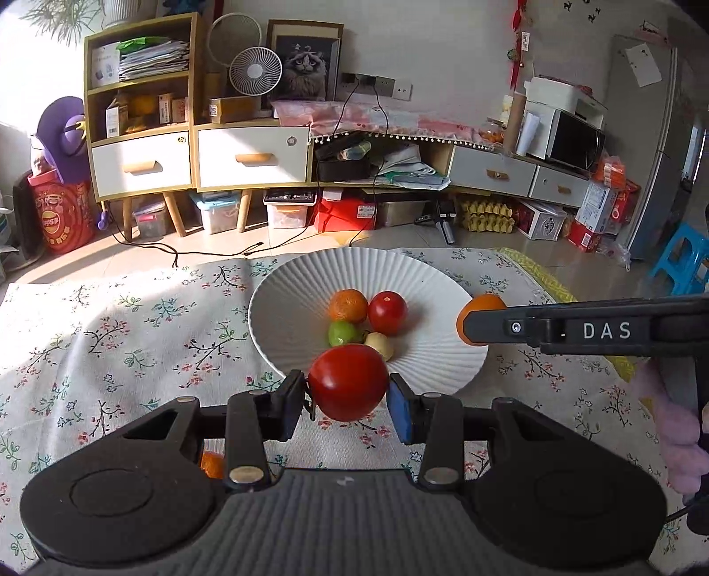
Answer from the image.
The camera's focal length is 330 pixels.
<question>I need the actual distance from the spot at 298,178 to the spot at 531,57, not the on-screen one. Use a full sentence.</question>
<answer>Between the spot at 298,178 and the spot at 531,57, the distance is 1.363 metres.</answer>
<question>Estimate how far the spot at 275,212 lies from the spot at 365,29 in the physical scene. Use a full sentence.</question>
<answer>Taking depth into account, the spot at 365,29 and the spot at 275,212 are 0.845 metres apart.</answer>
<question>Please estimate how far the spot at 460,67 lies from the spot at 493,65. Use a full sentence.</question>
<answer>The Euclidean distance from the spot at 460,67 to the spot at 493,65 measures 0.192 metres.</answer>
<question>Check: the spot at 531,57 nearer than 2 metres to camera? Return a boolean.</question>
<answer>True</answer>
